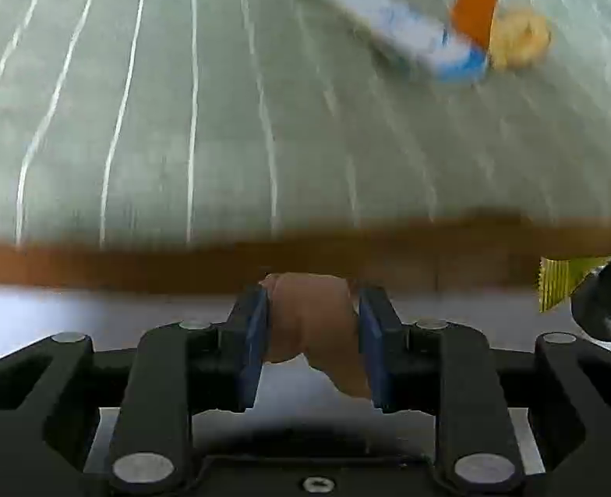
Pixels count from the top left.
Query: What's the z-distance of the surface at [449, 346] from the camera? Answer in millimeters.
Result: It's roughly 97 millimeters from the lens.
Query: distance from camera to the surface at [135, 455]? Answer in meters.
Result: About 0.066 meters.
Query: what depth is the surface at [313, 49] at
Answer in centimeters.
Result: About 28.0 centimeters from the camera.
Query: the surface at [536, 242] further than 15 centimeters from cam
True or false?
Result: True
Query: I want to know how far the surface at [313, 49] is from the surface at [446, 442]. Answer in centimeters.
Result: Approximately 24.4 centimeters.
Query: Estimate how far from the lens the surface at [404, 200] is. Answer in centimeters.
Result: It's 21.4 centimeters away.
